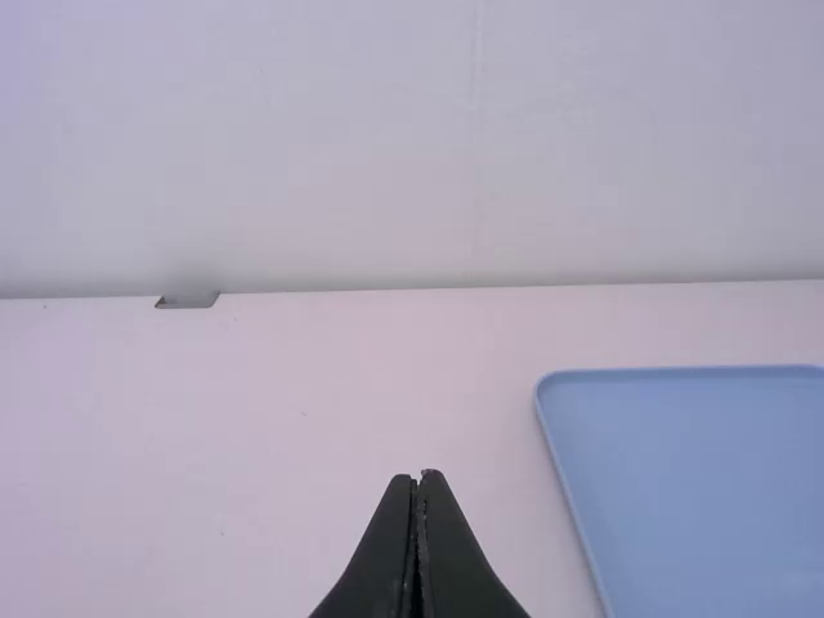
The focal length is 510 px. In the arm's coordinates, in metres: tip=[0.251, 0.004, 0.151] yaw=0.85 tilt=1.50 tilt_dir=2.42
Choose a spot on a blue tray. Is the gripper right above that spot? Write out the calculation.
Blue tray: at (690, 489)
Going straight down, the gripper lands: below the image
Error right in the image: about 0.179 m
Error up in the image: about 0.167 m
Image right, in the arm's axes = (cos(yaw), sin(yaw)) = (cos(0.85), sin(0.85)) = (0.660, 0.751)
Image up, in the arm's axes = (-sin(yaw), cos(yaw)) = (-0.751, 0.660)
Move = error right * image right + error up * image up = 0.179 * (0.660, 0.751) + 0.167 * (-0.751, 0.660) = (-0.007, 0.245) m
Goal = tip + move = (0.251, 0.004) + (-0.007, 0.245) = (0.244, 0.249) m
Distance to move = sqrt((-0.007)^2 + 0.245^2) = 0.245 m
Lined up (within 0.02 m)? 0.245 >= 0.02, so no
